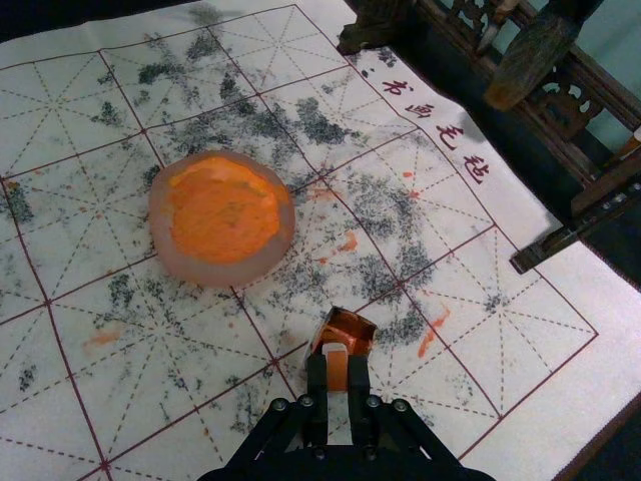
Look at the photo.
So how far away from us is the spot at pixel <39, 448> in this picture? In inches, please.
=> About 7.8 inches from the camera.
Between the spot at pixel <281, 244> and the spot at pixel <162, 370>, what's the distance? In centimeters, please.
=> ~10.2 centimeters
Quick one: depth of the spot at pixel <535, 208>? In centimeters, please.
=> Around 31.4 centimeters.
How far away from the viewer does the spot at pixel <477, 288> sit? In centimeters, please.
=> 27.4 centimeters from the camera.
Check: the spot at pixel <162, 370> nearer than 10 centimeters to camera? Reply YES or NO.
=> NO.
